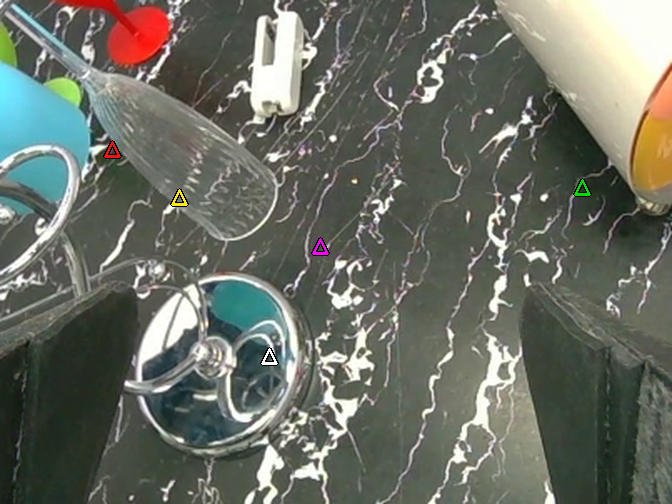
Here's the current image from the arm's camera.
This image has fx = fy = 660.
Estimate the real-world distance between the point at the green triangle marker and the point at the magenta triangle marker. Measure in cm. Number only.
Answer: 21.0
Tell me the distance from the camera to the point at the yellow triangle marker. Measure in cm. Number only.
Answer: 36.5
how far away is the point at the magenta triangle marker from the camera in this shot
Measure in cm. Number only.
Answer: 53.9
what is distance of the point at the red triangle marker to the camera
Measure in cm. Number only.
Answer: 65.0
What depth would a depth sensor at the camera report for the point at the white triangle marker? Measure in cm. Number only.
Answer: 50.0
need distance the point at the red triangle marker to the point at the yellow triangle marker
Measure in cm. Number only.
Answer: 32.3
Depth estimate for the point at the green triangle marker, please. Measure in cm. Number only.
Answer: 48.5
